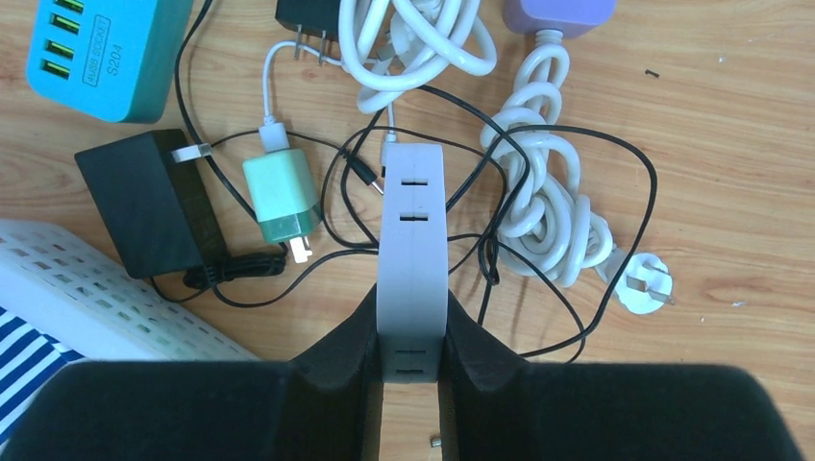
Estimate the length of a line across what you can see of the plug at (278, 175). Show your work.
Physical size ≈ 7.8 cm
Endpoints: (265, 125), (302, 262)
Size in the image = √((302 - 265)² + (262 - 125)²) = 142 px
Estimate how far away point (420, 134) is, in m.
0.243
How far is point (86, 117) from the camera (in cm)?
23.2
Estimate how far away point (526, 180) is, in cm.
21.7
